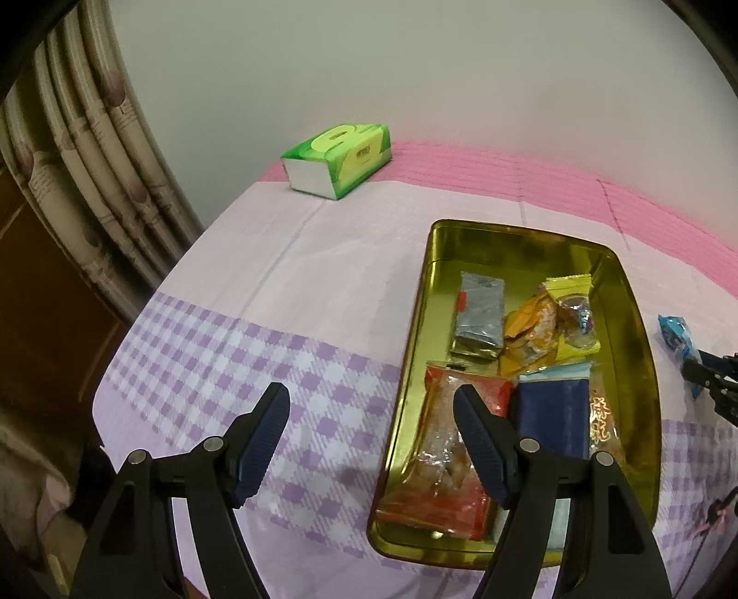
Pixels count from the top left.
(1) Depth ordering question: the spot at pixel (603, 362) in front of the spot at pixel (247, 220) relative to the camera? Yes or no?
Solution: Yes
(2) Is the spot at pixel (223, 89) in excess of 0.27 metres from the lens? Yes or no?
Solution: Yes
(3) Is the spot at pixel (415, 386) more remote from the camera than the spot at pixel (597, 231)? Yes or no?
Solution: No
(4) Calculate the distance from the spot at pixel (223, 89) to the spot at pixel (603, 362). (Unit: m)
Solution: 0.775 metres
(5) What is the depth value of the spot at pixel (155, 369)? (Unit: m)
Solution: 0.230 metres
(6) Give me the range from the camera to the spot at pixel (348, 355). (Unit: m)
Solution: 0.213 metres
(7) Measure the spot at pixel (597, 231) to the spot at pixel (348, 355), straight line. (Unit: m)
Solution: 0.334 metres
